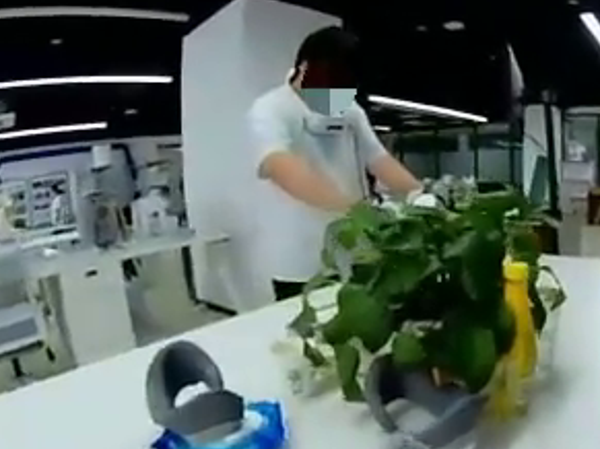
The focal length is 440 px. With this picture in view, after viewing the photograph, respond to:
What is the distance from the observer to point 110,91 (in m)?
5.453

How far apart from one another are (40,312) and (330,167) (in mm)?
1869

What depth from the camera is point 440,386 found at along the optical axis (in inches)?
20.42

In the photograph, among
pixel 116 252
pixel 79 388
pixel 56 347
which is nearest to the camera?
pixel 79 388

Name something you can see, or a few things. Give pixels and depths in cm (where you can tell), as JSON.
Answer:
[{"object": "potted green plant", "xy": [434, 312], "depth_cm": 50.3}, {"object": "yellow bottle", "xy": [518, 347], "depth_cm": 46.7}, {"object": "person", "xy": [314, 153]}]

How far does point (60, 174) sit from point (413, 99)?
476.4 cm

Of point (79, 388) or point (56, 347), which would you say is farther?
point (56, 347)

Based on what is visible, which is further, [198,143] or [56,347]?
[198,143]

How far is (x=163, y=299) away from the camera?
4.120m

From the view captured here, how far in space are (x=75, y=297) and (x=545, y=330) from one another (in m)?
2.423

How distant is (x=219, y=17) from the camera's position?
3393 millimetres

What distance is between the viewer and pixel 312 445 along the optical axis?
1.643ft

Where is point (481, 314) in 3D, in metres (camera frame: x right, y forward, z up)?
(0.209, 0.469, -0.104)

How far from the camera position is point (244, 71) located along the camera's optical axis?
10.300ft

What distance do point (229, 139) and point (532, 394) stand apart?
3009mm

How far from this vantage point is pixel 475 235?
52.0 cm

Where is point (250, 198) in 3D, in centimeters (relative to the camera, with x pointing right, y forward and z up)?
(-35.5, 309.5, 18.3)

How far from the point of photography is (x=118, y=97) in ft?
18.352
